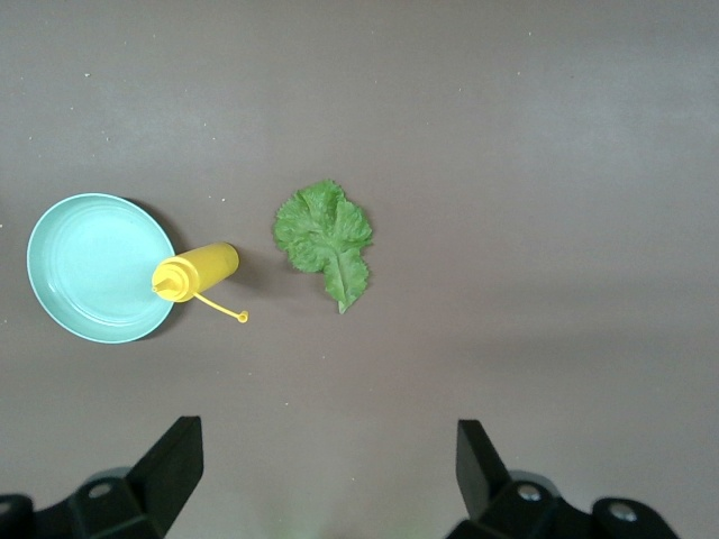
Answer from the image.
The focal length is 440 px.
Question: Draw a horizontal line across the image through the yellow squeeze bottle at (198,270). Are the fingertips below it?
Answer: yes

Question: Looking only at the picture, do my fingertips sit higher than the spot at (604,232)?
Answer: no

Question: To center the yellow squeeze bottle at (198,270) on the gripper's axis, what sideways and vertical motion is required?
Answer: left 155 millimetres; up 28 millimetres

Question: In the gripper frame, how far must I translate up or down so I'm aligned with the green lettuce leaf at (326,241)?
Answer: up 51 millimetres

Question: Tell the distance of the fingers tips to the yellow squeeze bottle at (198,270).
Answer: 330 millimetres

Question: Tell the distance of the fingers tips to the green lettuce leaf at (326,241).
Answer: 405 millimetres

